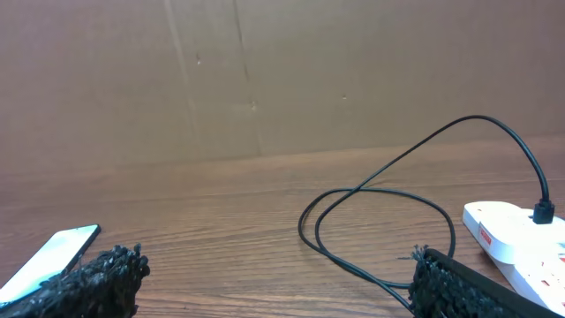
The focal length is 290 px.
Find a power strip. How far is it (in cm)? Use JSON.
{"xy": [523, 244], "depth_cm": 25.7}
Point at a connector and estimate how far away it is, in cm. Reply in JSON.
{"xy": [544, 208], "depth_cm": 26.1}
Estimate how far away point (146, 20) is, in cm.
56.8
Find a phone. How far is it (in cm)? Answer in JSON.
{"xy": [56, 257], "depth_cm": 40.2}
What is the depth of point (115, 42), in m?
0.593
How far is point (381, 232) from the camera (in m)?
0.368
